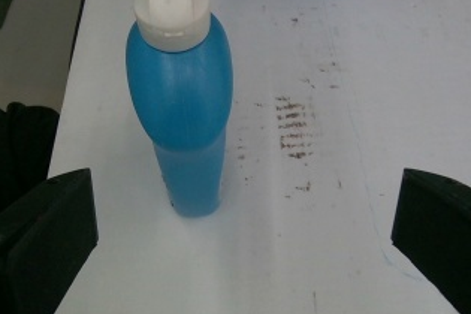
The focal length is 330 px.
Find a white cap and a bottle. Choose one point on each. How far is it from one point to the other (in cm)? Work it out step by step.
White cap: at (172, 9), depth: about 13.1 cm
Bottle: at (178, 53), depth: about 14.5 cm
Difference across the image: about 1.3 cm
Depth difference = 14.5 - 13.1 = 1.4 cm
Straight-line distance = sqrt(difference across the image^2 + depth difference^2) = sqrt(1.3^2 + 1.4^2) = 1.9 cm
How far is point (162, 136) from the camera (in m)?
0.158
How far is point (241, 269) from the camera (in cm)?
27.2
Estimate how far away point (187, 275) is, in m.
0.270
